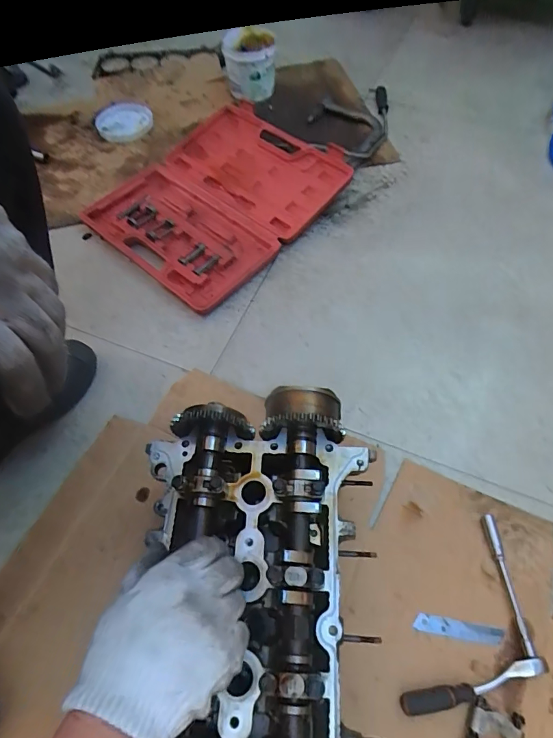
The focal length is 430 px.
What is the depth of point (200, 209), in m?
0.749
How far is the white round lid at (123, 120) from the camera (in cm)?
91.2
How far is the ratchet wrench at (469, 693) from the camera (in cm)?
44.0
